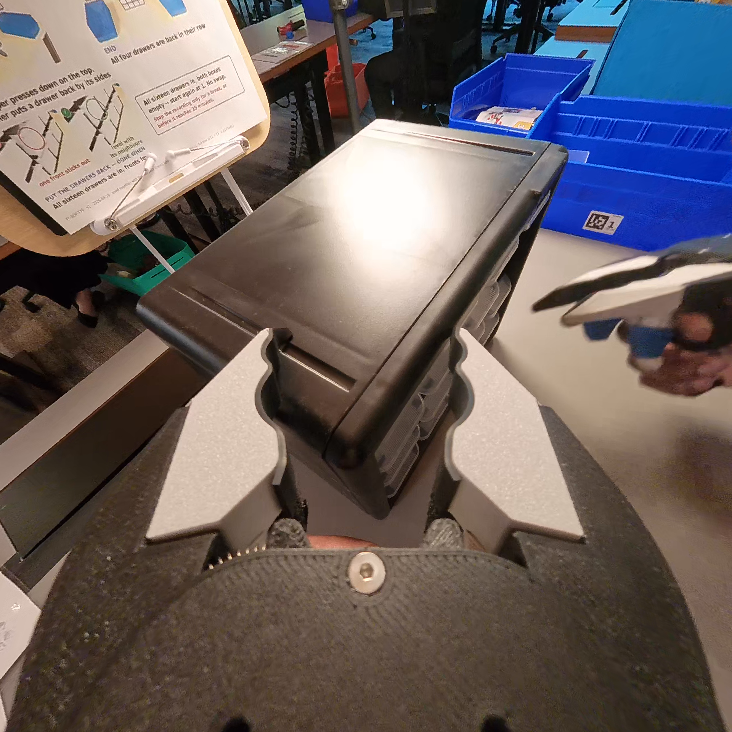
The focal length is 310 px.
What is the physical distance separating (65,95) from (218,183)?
2.655 meters

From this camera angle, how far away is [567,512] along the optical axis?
6.3 cm

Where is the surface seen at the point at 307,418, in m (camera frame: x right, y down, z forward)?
(-0.024, 0.022, 0.126)

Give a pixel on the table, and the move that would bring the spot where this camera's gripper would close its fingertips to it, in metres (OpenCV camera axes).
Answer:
(594,396), offset (0.250, 0.049, 0.184)

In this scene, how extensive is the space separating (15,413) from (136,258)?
984 mm

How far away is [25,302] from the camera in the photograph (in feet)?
6.065

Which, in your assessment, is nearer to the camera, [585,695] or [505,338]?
[585,695]

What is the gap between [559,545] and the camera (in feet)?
0.190

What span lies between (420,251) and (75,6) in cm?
39.2

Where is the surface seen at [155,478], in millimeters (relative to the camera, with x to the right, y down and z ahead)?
(-48, 26, 70)

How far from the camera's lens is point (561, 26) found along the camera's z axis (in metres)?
1.250

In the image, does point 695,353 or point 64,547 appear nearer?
point 695,353

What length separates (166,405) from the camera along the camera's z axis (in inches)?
15.32

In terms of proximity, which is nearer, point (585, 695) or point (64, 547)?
point (585, 695)

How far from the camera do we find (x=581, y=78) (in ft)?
2.245

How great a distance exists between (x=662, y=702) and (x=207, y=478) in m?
0.083

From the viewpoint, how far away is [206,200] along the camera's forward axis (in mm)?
2320

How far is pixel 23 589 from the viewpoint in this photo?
11.59 inches
